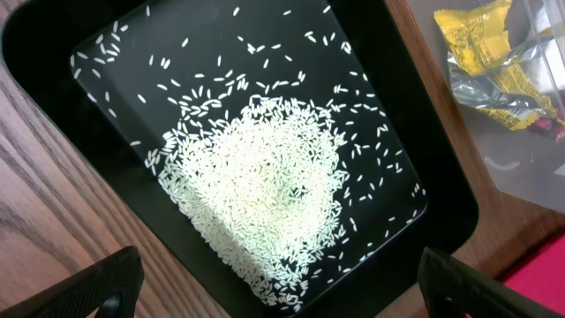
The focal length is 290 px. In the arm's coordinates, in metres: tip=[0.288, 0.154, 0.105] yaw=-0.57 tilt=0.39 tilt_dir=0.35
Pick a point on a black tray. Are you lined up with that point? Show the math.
Black tray: pixel (71, 20)
Spot straight below the gripper: (243, 184)
Offset right in the image ≈ -0.093 m
Offset up in the image ≈ 0.097 m
Image right, in the arm's axes = (cos(yaw), sin(yaw)) = (cos(-0.57), sin(-0.57)) = (0.842, -0.540)
Image up, in the arm's axes = (-sin(yaw), cos(yaw)) = (0.540, 0.842)
Move = offset right * image right + offset up * image up = -0.093 * (0.842, -0.540) + 0.097 * (0.540, 0.842) = (-0.026, 0.132) m
Goal = tip + move = (0.288, 0.154) + (-0.026, 0.132) = (0.262, 0.286) m
Length of the move = sqrt((-0.026)^2 + 0.132^2) = 0.135 m
Lined up (within 0.02 m)? 0.135 >= 0.02, so no
